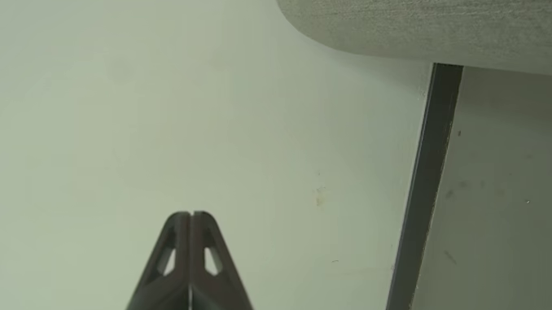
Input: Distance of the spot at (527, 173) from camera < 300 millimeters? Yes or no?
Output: No
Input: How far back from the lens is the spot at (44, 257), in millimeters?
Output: 560 millimeters
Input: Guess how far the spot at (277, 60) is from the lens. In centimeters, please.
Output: 59.6 centimeters
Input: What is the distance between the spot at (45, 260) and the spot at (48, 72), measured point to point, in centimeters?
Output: 28.7 centimeters
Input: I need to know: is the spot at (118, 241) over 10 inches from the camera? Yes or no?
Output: Yes
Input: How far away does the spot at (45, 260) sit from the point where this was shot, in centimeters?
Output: 56.2 centimeters
